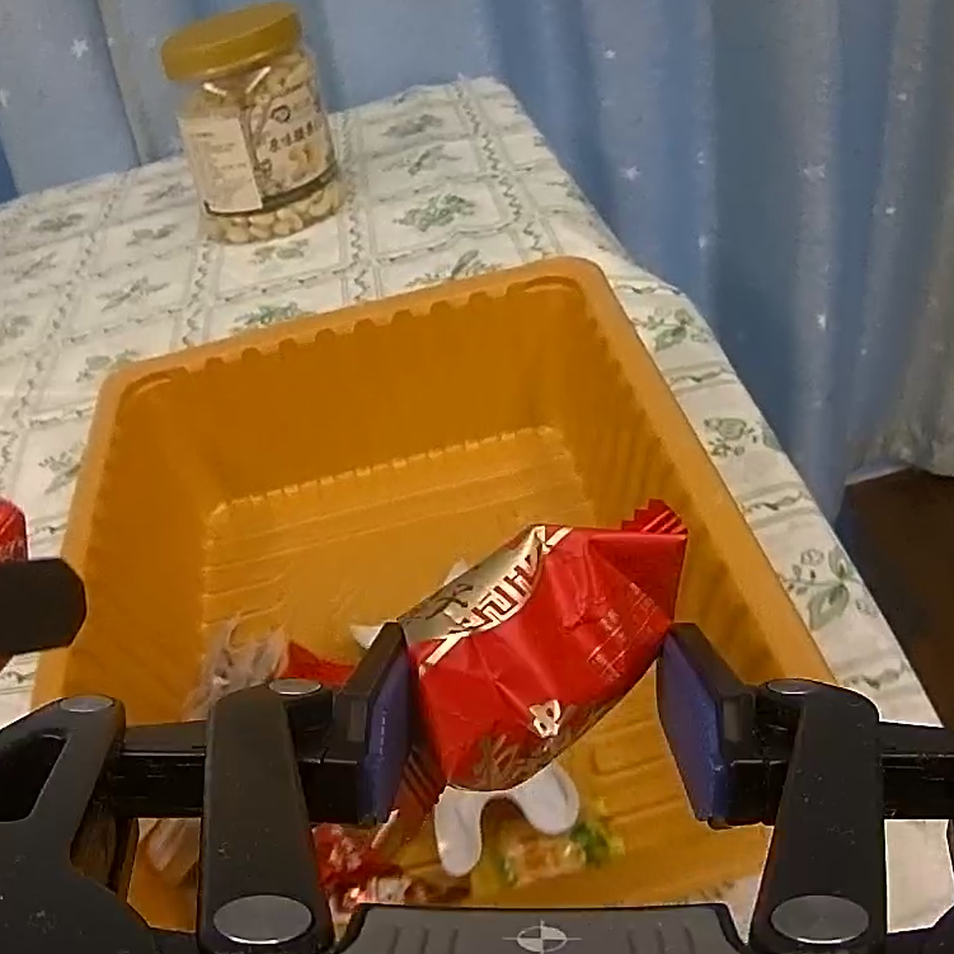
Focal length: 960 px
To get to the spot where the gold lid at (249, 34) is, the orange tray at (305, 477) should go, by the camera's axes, 8 centimetres left, 26 centimetres up and 13 centimetres forward.
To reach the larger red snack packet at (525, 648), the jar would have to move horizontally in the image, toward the right.
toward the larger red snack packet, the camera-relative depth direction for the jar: closer
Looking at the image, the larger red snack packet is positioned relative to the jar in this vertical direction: down.
